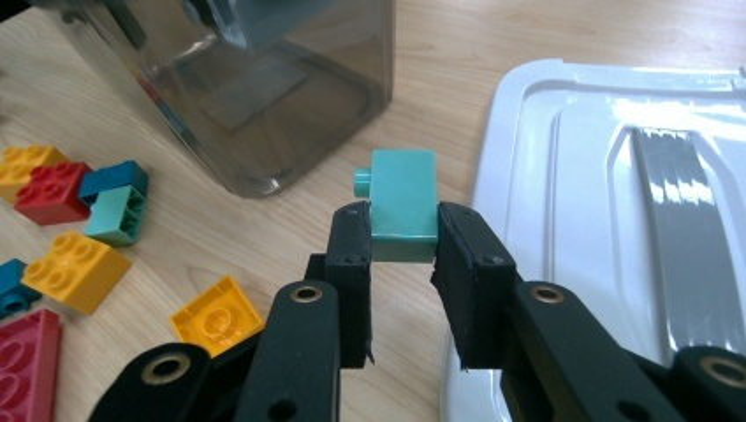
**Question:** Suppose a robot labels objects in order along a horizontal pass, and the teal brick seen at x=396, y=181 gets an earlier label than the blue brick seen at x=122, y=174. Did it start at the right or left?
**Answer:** right

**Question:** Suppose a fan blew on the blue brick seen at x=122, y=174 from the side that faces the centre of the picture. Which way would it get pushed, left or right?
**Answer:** left

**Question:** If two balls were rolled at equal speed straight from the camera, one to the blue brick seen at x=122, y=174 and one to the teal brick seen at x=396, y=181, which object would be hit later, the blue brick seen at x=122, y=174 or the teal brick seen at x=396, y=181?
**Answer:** the blue brick

